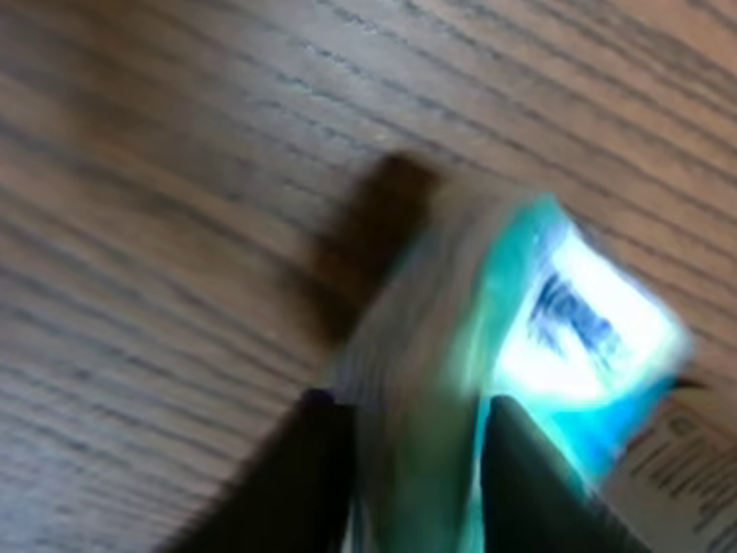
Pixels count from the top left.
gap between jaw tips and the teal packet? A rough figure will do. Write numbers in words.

two centimetres

